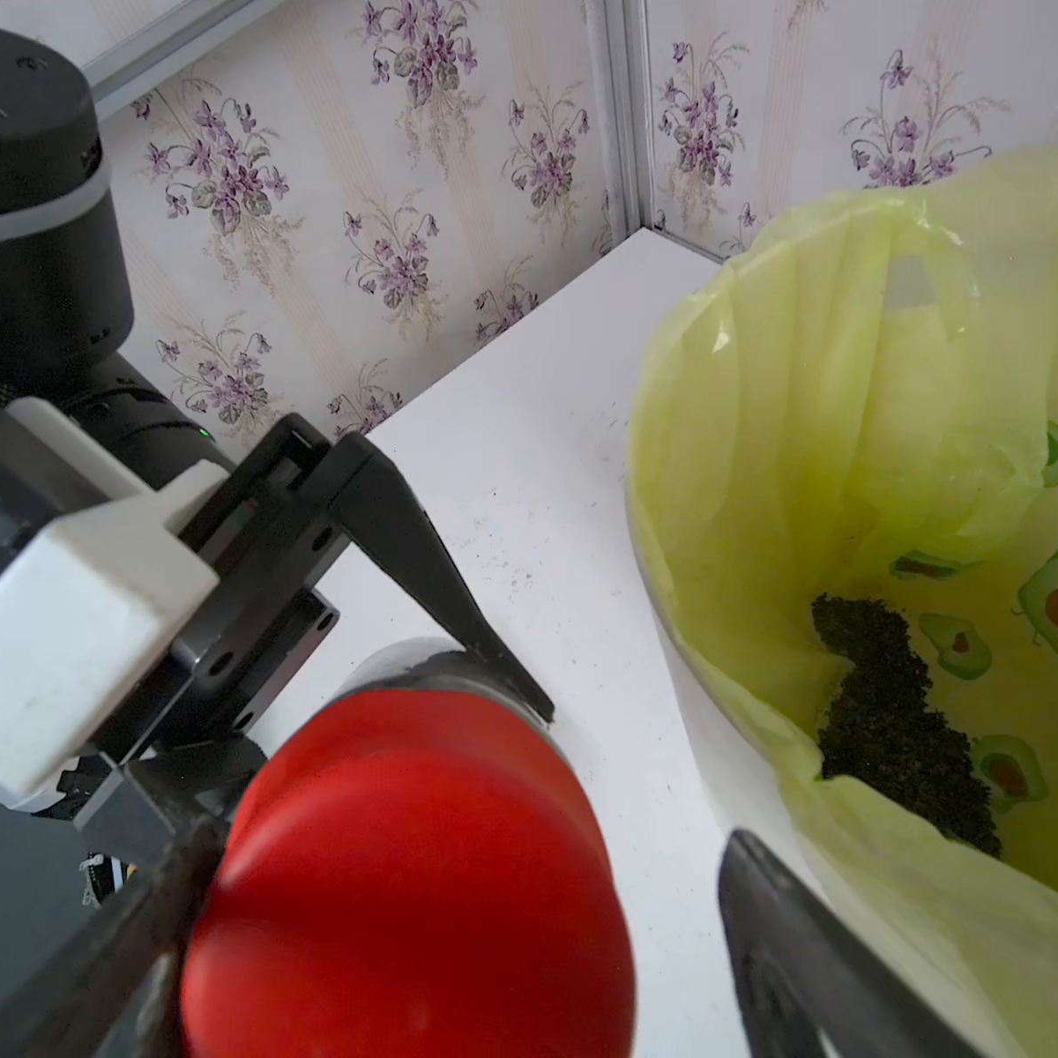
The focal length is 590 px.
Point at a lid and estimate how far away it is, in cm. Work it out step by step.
Position in the image: (416, 871)
Opposite edges: (217, 873), (612, 873)
Span in the image = 612 - 217 = 395 px
True span ≈ 5.4 cm
Distance = focal length * true span / span in the image = 590 * 5.4 / 395 = 8.1 cm
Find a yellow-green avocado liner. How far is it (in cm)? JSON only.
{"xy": [890, 367], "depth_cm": 28.3}
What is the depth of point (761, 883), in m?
0.08
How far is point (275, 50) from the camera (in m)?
0.53
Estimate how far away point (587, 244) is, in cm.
80.9
